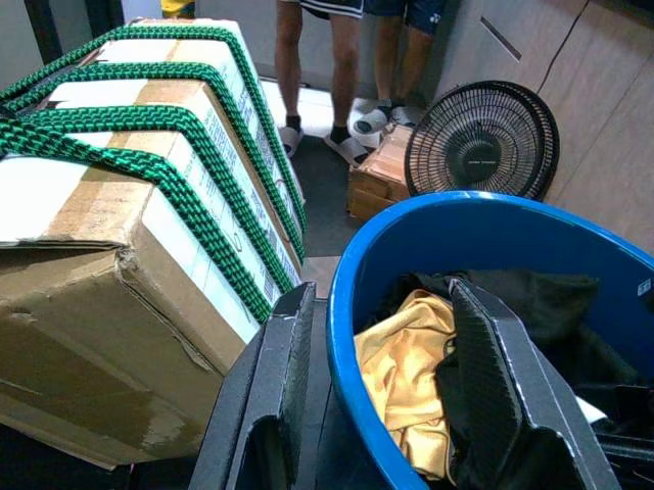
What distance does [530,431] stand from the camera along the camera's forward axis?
65 mm

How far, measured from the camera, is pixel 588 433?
0.216 feet

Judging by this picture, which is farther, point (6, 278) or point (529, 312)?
point (529, 312)

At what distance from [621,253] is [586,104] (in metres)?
0.63

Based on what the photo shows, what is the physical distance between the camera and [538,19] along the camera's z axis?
1.08 meters

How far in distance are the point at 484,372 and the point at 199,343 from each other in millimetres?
119

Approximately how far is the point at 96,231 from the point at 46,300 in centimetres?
2.7

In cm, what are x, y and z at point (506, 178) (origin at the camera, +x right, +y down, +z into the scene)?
(38.7, -15.0, 93.3)

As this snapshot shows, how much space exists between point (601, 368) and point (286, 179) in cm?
28.5

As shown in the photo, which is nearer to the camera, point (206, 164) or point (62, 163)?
point (62, 163)

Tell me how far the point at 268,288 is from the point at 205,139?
92mm

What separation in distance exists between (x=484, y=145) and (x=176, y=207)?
2.818 feet

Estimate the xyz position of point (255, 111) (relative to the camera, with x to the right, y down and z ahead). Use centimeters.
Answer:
(-5.5, -9.5, 29.6)

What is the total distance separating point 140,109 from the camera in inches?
7.31

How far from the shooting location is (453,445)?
1.003ft

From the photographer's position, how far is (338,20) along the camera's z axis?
1271 millimetres

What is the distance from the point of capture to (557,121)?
93.2 centimetres

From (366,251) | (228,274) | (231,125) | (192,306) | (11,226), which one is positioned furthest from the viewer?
(366,251)

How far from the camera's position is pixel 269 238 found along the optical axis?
10.46 inches

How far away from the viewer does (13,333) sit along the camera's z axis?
5.70 inches

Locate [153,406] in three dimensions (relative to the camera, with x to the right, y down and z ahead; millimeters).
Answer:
(-87, 78, 201)

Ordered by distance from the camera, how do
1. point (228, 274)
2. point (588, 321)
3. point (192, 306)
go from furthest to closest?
point (588, 321) → point (228, 274) → point (192, 306)

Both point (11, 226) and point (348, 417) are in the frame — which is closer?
point (11, 226)
